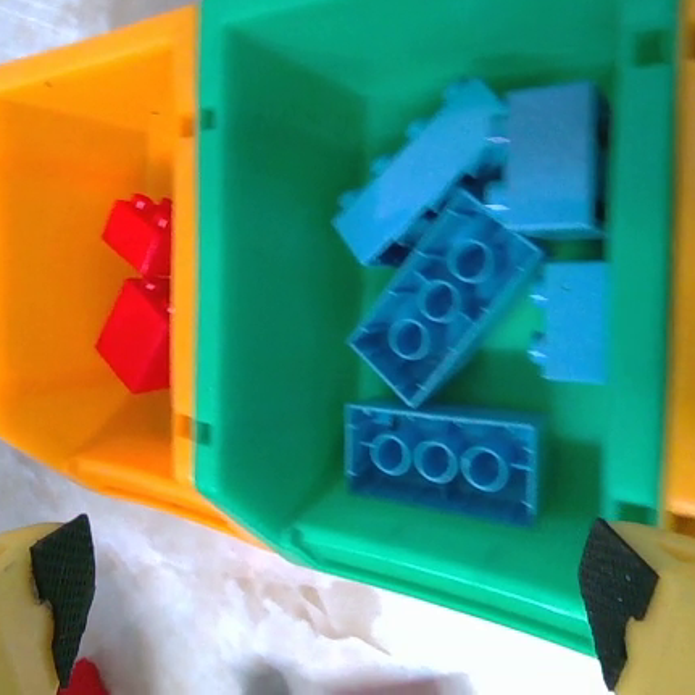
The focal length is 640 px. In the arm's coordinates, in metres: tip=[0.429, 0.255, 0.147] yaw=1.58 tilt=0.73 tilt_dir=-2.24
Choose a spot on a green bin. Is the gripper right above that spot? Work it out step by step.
Green bin: at (282, 357)
Going straight down, the gripper lands at: (567, 420)
Gap right in the image ≈ -0.075 m
Gap up in the image ≈ 0.021 m
Image right, in the arm's axes = (cos(yaw), sin(yaw)) = (cos(1.58), sin(1.58)) = (-0.009, 1.000)
Image up, in the arm's axes = (-sin(yaw), cos(yaw)) = (-1.000, -0.009)
Move = gap right × image right + gap up × image up = -0.075 × (-0.009, 1.000) + 0.021 × (-1.000, -0.009) = (-0.020, -0.075) m
Target = tip + move = (0.429, 0.255) + (-0.020, -0.075) = (0.409, 0.180) m
Distance to move = √((-0.020)² + (-0.075)²) = 0.078 m
Lined up (within 0.02 m)? 0.078 ≥ 0.02, so no
